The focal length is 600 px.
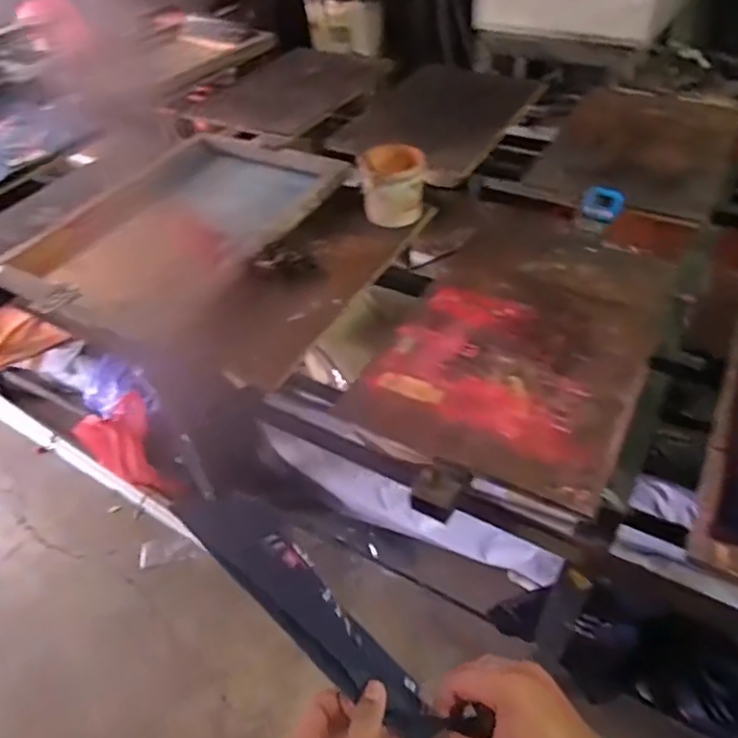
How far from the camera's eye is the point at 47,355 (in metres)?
2.105

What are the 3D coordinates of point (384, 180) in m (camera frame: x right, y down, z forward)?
(0.032, -0.385, 1.220)

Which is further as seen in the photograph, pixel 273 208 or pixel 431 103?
pixel 431 103

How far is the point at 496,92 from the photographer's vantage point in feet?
6.862

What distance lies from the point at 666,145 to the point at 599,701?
138.3 cm

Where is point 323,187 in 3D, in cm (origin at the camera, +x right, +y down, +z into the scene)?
(-10.4, -41.3, 135.9)

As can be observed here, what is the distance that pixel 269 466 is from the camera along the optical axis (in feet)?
5.693

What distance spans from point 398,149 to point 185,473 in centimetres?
114.9

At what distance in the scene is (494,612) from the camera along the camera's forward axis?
1.373 m

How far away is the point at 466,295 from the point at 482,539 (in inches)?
29.43

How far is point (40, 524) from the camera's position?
1.896 metres

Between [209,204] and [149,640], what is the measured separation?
1.055m

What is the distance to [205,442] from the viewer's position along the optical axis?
5.701ft

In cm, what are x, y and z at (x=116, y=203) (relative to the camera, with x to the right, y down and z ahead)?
(-62.5, -40.9, 147.7)

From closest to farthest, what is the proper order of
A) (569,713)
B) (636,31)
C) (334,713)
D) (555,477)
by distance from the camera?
(569,713) → (334,713) → (555,477) → (636,31)

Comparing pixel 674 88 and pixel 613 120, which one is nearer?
pixel 613 120

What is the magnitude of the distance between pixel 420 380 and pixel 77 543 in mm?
1442

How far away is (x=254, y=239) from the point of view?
128.4cm

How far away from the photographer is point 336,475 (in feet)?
5.432

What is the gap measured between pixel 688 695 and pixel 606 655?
6.82 inches

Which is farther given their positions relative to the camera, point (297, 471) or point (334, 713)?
point (297, 471)

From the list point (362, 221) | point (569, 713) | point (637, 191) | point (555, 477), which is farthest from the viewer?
point (637, 191)

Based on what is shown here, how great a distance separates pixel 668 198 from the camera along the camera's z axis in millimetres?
1579
